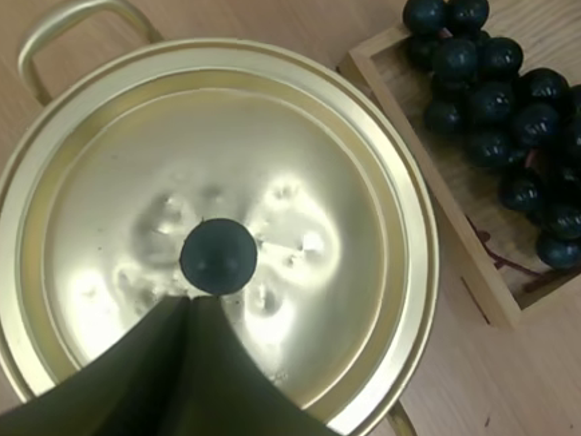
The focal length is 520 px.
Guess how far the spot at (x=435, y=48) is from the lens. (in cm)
25.1
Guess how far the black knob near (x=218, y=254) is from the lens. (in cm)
16.9
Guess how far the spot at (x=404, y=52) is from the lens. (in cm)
27.1
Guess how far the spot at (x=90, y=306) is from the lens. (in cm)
19.3
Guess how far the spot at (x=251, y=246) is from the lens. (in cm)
17.2
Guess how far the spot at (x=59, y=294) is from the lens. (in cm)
19.3
